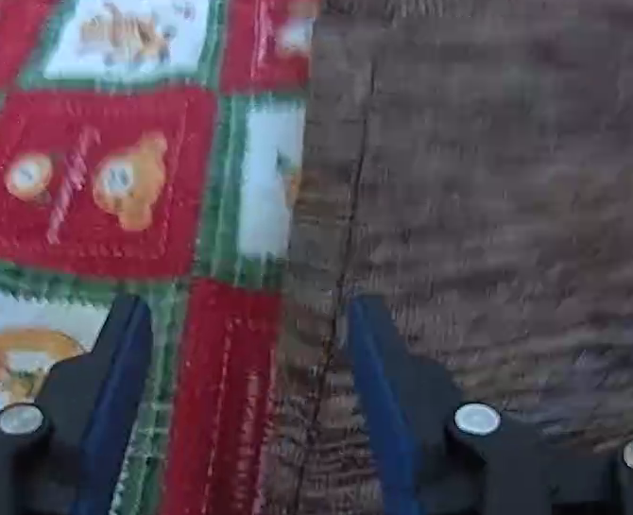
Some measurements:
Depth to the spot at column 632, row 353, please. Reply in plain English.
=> Around 14.4 cm.
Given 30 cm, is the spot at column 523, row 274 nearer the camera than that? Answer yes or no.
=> Yes
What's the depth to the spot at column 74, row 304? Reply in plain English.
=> It's about 16.2 cm away.
